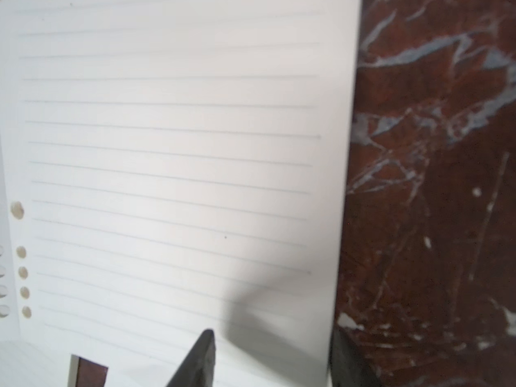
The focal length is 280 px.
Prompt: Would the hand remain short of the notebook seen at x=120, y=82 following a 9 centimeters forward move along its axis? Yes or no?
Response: No.

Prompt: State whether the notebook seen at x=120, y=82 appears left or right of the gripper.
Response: Left.

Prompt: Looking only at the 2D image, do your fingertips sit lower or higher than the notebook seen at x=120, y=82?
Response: Lower.

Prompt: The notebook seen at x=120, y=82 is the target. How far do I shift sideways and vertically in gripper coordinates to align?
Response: Left by 5.5 centimeters; up by 7.4 centimeters.

